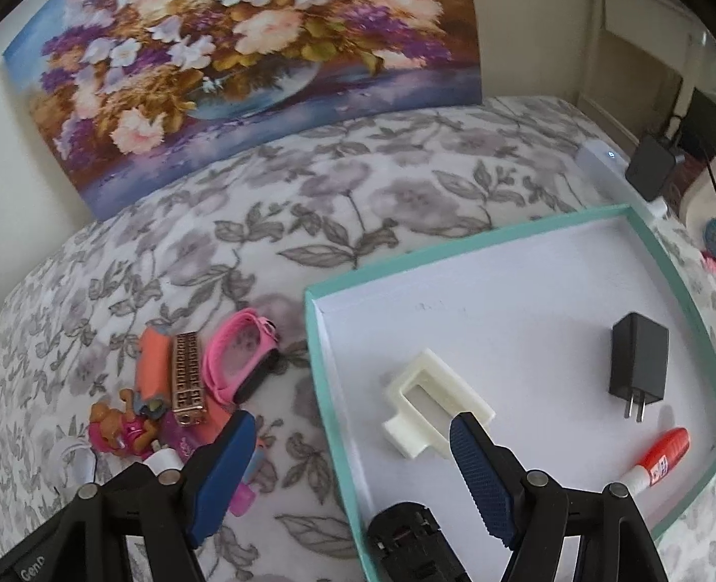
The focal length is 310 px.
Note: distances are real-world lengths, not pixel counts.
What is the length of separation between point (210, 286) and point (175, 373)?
9.1 centimetres

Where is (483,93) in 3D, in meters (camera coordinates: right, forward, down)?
(0.183, 0.363, -0.295)

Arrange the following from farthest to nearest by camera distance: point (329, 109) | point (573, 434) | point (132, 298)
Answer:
point (329, 109) → point (132, 298) → point (573, 434)

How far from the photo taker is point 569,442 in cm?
14.0

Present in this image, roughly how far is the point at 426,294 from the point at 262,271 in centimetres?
13.0

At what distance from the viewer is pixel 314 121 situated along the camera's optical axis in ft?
1.139

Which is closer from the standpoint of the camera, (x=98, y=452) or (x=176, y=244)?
(x=98, y=452)

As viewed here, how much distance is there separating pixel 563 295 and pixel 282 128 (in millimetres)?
353

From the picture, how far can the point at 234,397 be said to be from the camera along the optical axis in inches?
6.97

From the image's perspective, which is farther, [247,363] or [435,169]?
[435,169]

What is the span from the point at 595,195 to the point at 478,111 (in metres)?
0.185

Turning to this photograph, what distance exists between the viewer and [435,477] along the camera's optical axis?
0.481 feet

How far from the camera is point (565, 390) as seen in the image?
0.157 meters

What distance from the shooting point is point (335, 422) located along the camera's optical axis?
0.151m

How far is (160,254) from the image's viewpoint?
0.283 meters

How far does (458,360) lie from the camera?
18.1 cm

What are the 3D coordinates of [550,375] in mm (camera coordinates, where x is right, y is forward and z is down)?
(123, 165, 50)

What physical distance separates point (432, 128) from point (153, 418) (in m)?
0.388

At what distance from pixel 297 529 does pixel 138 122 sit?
463 mm

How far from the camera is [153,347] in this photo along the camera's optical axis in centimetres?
19.2

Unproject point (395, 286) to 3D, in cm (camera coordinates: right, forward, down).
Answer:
(2.6, 20.9, -0.3)

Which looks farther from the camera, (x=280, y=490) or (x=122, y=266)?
(x=122, y=266)

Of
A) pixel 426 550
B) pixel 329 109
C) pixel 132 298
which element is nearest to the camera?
pixel 426 550
